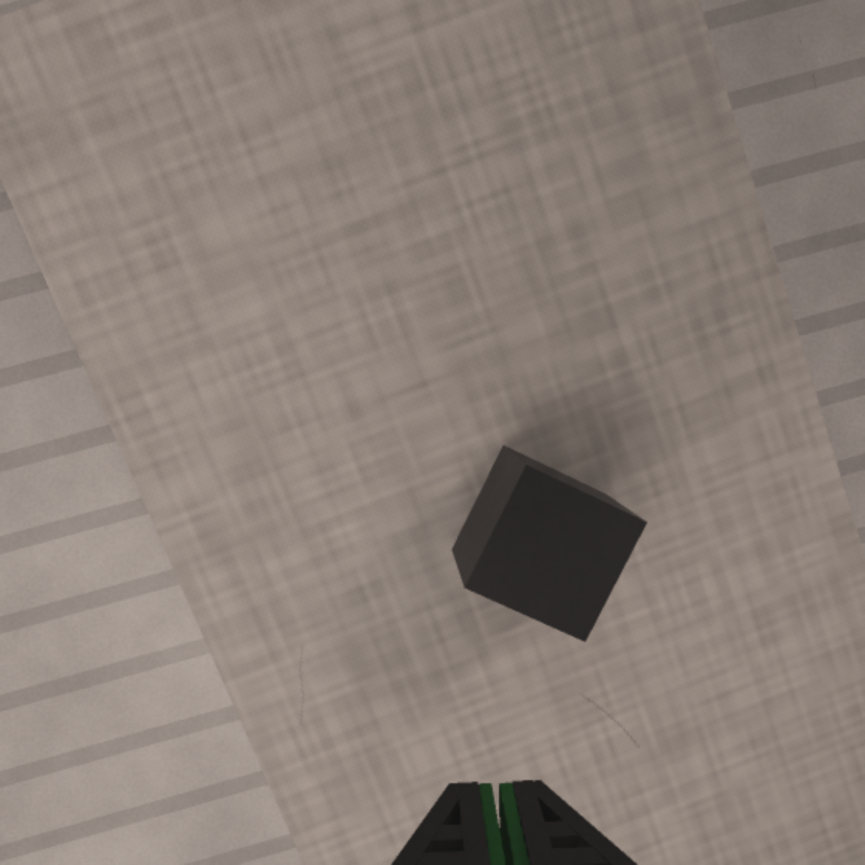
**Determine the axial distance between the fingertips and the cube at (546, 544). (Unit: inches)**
Roughly 3.4in

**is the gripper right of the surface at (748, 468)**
No

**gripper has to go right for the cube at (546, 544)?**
Yes

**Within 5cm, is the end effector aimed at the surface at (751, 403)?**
No

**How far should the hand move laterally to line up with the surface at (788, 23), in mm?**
98mm right

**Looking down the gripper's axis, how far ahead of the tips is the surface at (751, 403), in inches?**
Roughly 4.9in

